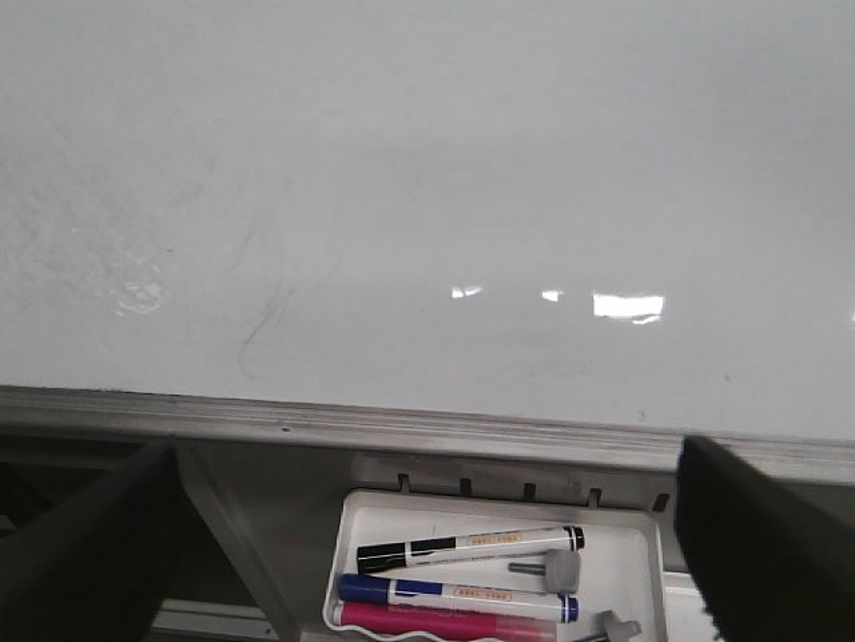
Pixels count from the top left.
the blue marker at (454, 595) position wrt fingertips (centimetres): right: 2, down: 23, forward: 21
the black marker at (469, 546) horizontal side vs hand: right
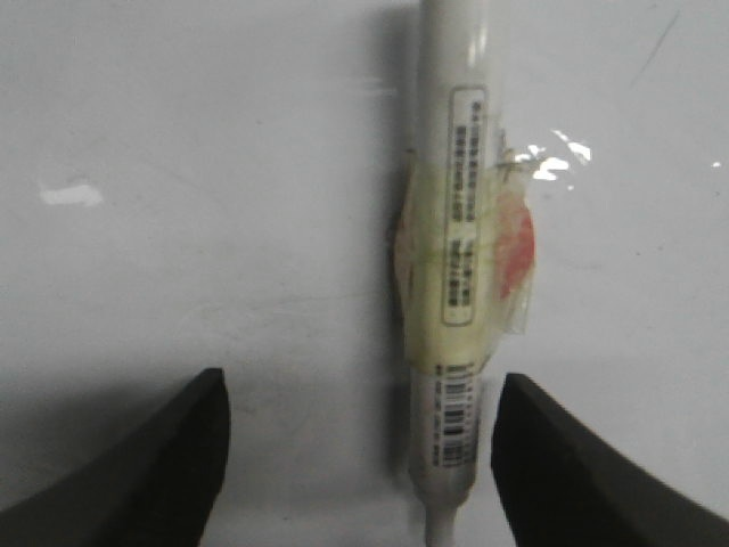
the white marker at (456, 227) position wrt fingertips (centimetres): right: 2, up: 4, back: 0
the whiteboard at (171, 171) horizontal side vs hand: left
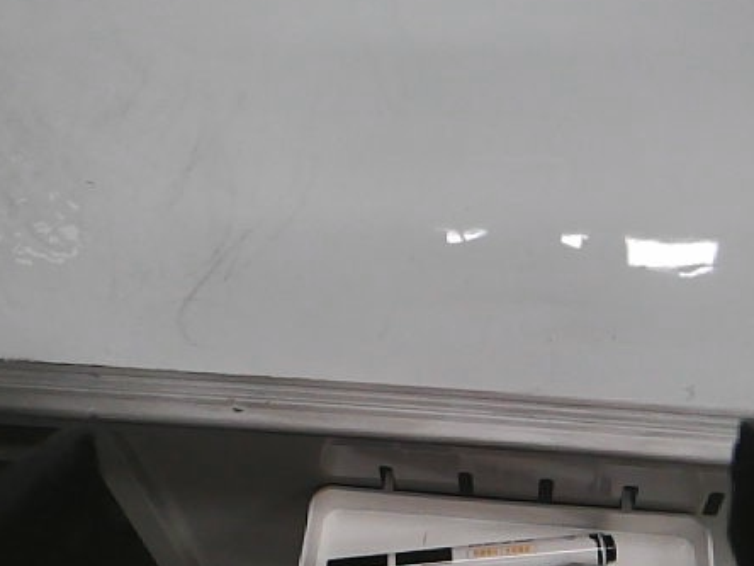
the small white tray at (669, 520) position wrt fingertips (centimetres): right: 12, down: 19, forward: 23
